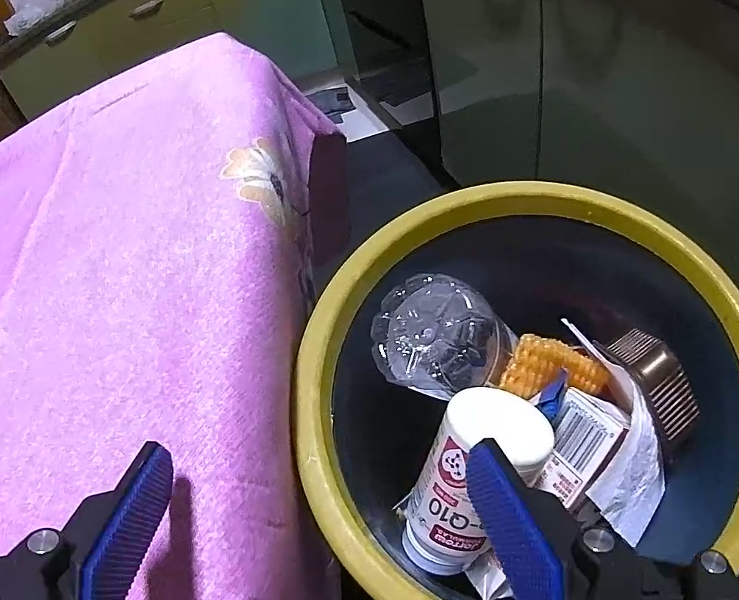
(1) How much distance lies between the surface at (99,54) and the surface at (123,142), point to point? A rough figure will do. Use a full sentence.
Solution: The distance separating the surface at (99,54) and the surface at (123,142) is roughly 1578 millimetres.
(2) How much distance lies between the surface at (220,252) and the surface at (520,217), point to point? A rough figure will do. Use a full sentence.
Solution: The distance separating the surface at (220,252) and the surface at (520,217) is roughly 162 millimetres.
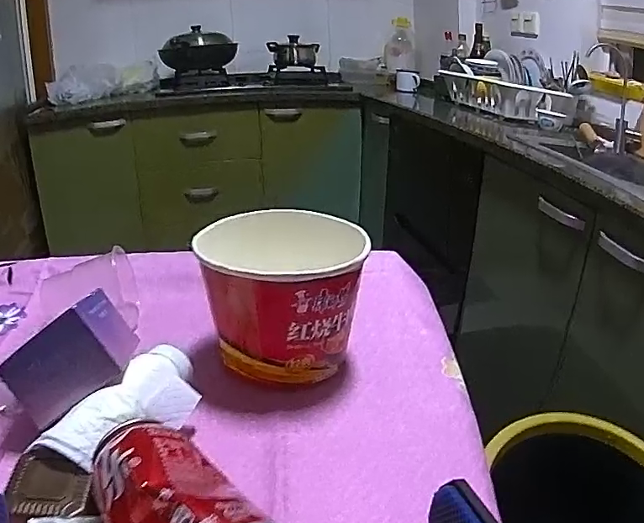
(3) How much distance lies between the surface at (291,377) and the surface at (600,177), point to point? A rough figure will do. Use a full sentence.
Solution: The distance separating the surface at (291,377) and the surface at (600,177) is roughly 775 millimetres.
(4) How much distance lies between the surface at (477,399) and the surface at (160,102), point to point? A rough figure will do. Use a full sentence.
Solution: The distance separating the surface at (477,399) and the surface at (160,102) is roughly 1440 millimetres.
